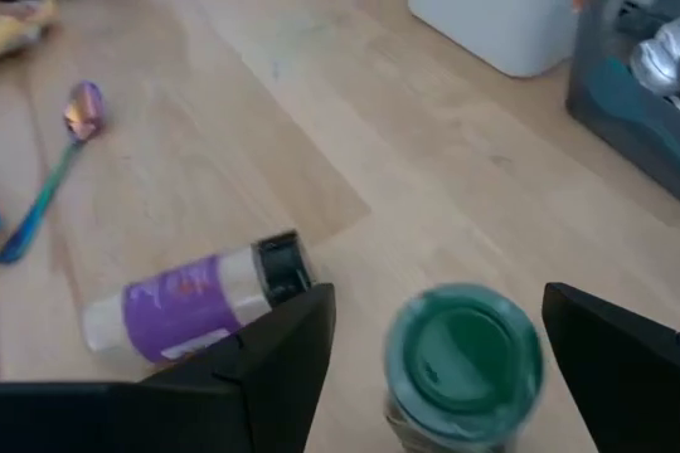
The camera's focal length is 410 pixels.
**Compute the lateral displacement of the iridescent spoon at (85, 112) from the center of the fingertips. Report lengths in inches.**
Left: 11.1 inches.

**How far does the green-lidded jar at (465, 375) sit to either side of the jaws? Report lengths in inches.**
Right: 0.3 inches.

**What is the forward (approach-axis) distance from the jaw tips to the iridescent spoon at (85, 112)? Report lengths in inches.**
10.5 inches.

**wrist cam says up or down from the gripper's centerline for the iridescent spoon at (85, 112)?**
Up.

**How far away from the viewer does the green-lidded jar at (465, 375) sit? Report lengths in inches.**
4.2 inches.

